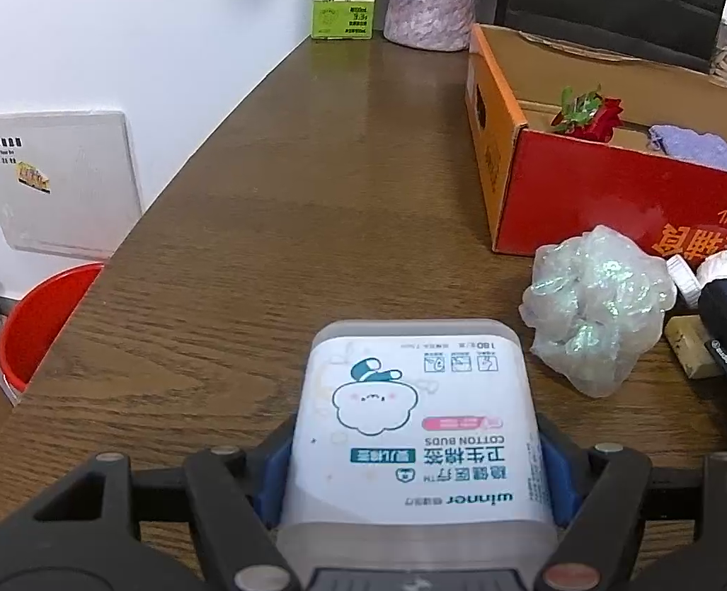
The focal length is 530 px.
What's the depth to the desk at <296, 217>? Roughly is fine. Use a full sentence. The desk at <296, 217> sits 29 centimetres from the camera.
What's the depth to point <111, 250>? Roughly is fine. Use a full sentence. Point <111, 250> sits 100 centimetres from the camera.
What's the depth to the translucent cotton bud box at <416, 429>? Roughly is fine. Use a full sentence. The translucent cotton bud box at <416, 429> sits 12 centimetres from the camera.
